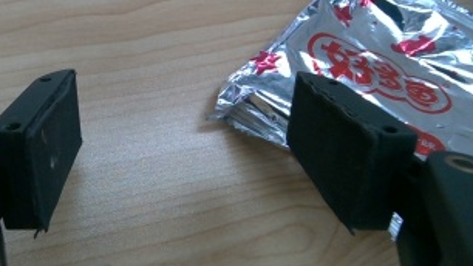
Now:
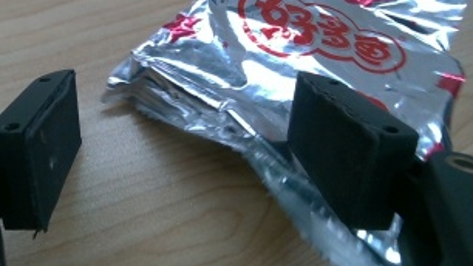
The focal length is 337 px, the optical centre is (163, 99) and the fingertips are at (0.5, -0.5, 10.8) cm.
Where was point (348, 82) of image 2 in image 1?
[404, 119]
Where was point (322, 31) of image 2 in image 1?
[378, 74]
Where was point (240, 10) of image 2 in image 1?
[310, 51]
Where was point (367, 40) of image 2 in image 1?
[415, 85]
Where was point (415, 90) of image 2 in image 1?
[463, 130]
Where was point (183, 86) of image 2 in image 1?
[282, 110]
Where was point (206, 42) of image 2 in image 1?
[286, 76]
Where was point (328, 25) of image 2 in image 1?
[382, 69]
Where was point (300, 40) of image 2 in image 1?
[361, 81]
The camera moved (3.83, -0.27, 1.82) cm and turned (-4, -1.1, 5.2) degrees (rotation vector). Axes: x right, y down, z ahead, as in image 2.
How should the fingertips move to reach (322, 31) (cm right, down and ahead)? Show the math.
Match in image 1: (378, 74)
Lens distortion: small
Without the rotation = (378, 74) rotated by (4, 1.1, -5.2) degrees = (385, 30)
Shift in x = 385 - 322 = 63 px
Pixels from centre = 385 - 163 = 222 px
Depth = (focal length * move right - pixels from centre * move ahead) / shift = (337 * 3.83 - 222 * 1.82) / 63 = (1290.71 - 404.04) / 63 = 886.67 / 63 = 14.1 cm
Right of the camera = (x - centre x) * depth / focal length = (322 - 163) * 14.1 / 337 = 6.7 cm
Down from the camera = (y - centre y) * depth / focal length = (31 - 99) * 14.1 / 337 = -2.8 cm
Offset = (right, down, depth) - fingertips = (6.7, -2.8, 14.1) - (0.5, -0.5, 10.8) = (6.2, -2.3, 3.3) cm
Between the fingers? no
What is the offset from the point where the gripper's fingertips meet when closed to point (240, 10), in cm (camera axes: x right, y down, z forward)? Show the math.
Match in image 1: (310, 51)
Lens distortion: small
Without the rotation = (310, 51) rotated by (4, 1.1, -5.2) degrees = (314, 12)
Shift in x = 314 - 240 = 74 px
Pixels from centre = 314 - 163 = 151 px
Depth = (focal length * move right - pixels from centre * move ahead) / shift = (337 * 3.83 - 151 * 1.82) / 74 = (1290.71 - 274.82) / 74 = 1015.89 / 74 = 13.7 cm
Right of the camera = (x - centre x) * depth / focal length = (240 - 163) * 13.7 / 337 = 3.1 cm
Down from the camera = (y - centre y) * depth / focal length = (10 - 99) * 13.7 / 337 = -3.6 cm
Offset = (right, down, depth) - fingertips = (3.1, -3.6, 13.7) - (0.5, -0.5, 10.8) = (2.6, -3.1, 2.9) cm
Between the fingers? no
